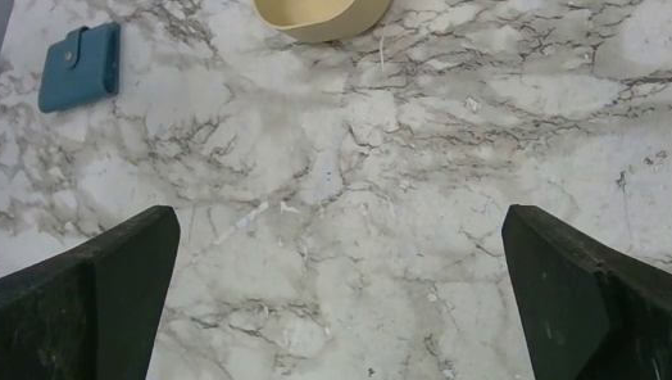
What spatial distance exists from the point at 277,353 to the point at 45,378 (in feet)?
1.097

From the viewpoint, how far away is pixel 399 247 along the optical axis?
0.366 metres

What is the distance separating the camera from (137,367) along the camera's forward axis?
0.416ft

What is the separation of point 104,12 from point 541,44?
45.1 centimetres

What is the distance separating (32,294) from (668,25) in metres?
0.321

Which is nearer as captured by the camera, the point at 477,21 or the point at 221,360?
the point at 477,21

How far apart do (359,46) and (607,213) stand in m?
0.202

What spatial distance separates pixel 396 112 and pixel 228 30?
0.184 m

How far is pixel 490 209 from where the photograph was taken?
0.335 metres

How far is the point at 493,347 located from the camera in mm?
328

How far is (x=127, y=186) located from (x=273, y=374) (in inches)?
9.01

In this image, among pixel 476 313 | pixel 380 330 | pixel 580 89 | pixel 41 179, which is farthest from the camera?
pixel 41 179

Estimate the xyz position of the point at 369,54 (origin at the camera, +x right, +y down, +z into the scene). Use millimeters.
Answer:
(25, -97, 392)

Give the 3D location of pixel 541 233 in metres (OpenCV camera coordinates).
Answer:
(0.045, 0.009, 0.120)

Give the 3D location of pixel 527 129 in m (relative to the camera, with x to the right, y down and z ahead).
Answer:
(0.115, -0.037, 0.326)

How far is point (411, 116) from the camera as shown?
0.369 m

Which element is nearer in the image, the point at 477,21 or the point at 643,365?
the point at 643,365

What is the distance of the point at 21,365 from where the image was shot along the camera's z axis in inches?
3.34

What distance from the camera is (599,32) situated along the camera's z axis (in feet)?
1.008

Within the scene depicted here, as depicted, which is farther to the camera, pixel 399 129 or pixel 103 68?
pixel 103 68

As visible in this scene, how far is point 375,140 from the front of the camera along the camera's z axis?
384mm

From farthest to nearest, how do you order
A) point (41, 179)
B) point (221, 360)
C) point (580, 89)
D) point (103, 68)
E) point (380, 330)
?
point (41, 179), point (103, 68), point (221, 360), point (380, 330), point (580, 89)

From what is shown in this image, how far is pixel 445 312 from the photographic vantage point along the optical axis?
34.6cm
